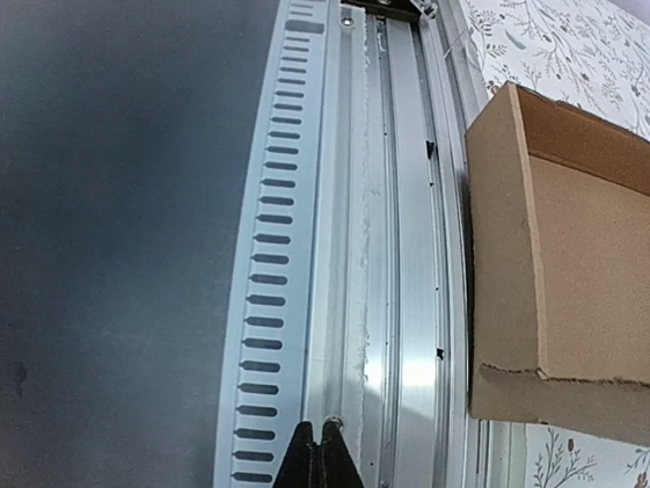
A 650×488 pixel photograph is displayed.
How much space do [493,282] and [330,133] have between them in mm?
127

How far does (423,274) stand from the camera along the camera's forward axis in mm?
215

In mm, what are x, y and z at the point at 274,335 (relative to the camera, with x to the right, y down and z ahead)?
(-25, 45, 188)

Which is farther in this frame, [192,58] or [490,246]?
[192,58]

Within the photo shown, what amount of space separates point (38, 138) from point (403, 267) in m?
0.240

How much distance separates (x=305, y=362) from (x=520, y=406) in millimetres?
105

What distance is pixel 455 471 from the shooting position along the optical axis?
0.179m

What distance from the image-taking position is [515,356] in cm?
15.8

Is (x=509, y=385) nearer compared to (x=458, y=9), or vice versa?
(x=509, y=385)

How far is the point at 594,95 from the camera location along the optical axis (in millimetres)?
318

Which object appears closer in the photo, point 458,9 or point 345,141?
point 345,141

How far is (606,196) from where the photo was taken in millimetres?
263

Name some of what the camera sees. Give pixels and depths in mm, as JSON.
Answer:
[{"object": "metal rail", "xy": [402, 247], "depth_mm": 218}]

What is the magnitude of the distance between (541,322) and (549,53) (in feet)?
1.041

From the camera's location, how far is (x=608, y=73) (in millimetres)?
344

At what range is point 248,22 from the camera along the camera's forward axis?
10.20 inches

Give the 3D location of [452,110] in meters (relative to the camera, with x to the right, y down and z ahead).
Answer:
(0.092, -0.095, 0.264)

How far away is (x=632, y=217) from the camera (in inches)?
10.41
